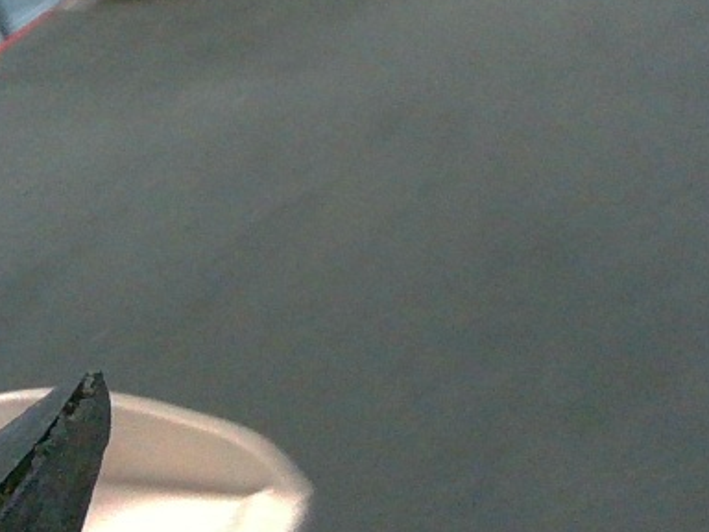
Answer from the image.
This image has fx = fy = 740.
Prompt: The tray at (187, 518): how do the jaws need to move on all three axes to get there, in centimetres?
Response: Left: 7.6 cm, down: 19.2 cm, forward: 11.6 cm

